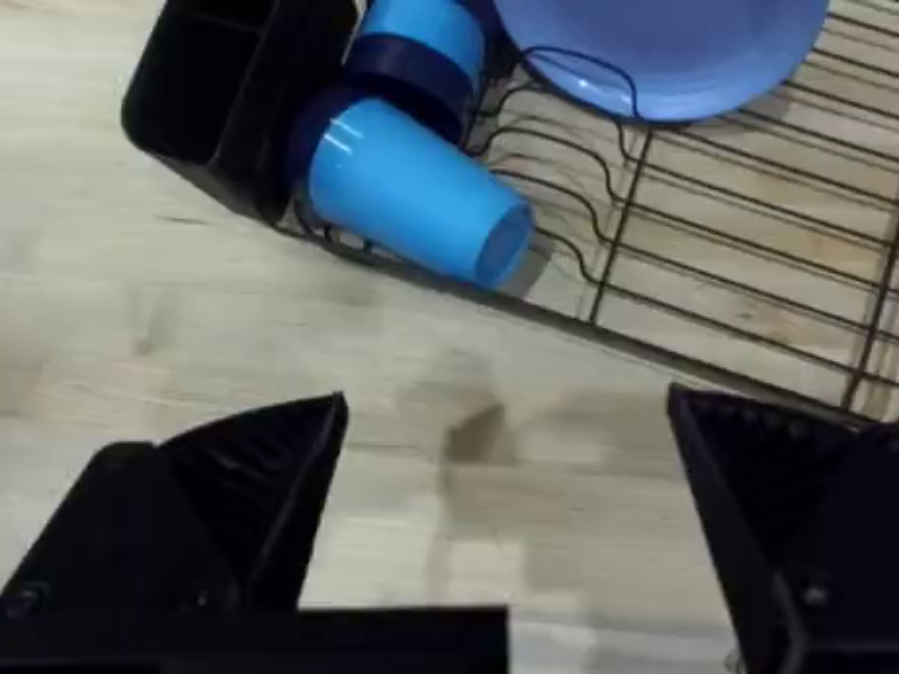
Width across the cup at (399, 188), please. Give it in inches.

2.5

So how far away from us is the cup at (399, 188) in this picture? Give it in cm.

35.8

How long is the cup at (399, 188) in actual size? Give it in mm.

134

